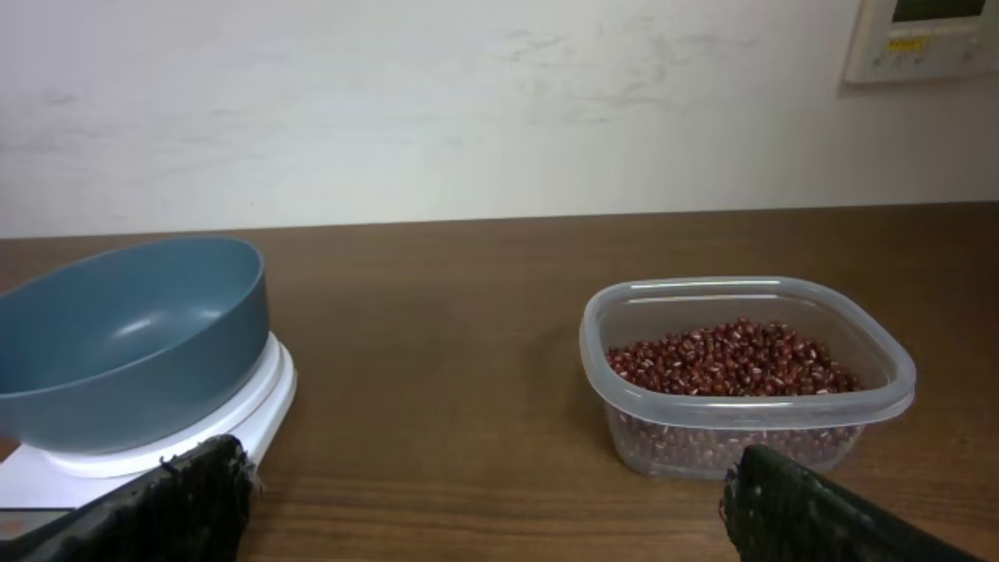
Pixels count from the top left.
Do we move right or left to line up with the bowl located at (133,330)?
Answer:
left
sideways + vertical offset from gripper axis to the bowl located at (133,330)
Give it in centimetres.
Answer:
left 26.4; down 11.3
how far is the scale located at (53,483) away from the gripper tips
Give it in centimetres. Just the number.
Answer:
32.0
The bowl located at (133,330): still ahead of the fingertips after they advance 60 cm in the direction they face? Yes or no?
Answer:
no
